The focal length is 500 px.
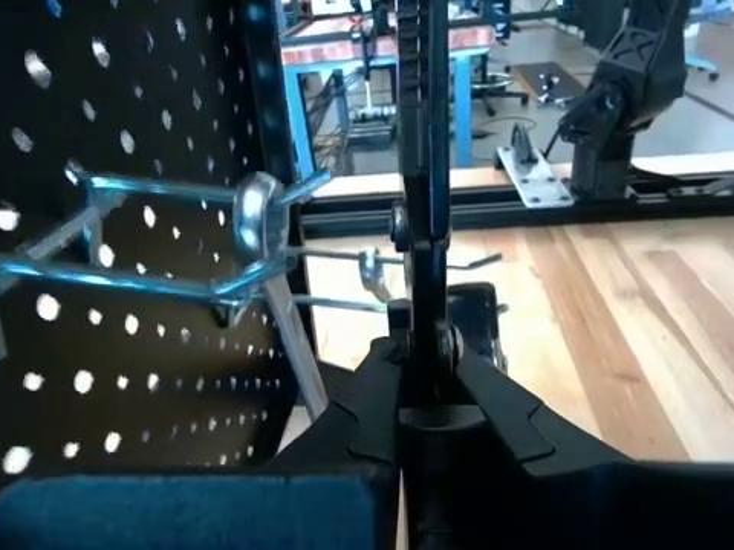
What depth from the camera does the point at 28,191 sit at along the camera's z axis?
13.5cm

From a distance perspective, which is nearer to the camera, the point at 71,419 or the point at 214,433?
the point at 71,419

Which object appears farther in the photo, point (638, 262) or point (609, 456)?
point (638, 262)

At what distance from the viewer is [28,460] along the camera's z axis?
135mm

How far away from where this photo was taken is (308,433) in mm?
65

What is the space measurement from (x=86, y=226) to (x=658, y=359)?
0.358 m

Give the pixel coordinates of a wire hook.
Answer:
(120, 251)

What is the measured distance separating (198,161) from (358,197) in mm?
393

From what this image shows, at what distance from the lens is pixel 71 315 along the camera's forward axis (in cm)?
15.0

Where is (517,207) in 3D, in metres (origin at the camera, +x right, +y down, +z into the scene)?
(0.165, -0.074, 0.536)

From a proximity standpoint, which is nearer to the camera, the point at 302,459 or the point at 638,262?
the point at 302,459

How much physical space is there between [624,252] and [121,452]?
456 millimetres

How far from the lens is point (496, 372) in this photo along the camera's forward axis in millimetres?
86

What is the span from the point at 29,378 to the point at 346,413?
110 mm

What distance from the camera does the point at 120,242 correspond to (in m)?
0.171

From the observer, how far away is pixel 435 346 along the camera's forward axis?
0.089 m

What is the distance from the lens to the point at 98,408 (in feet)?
0.525

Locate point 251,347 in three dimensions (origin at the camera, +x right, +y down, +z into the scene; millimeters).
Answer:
(-63, 40, 275)
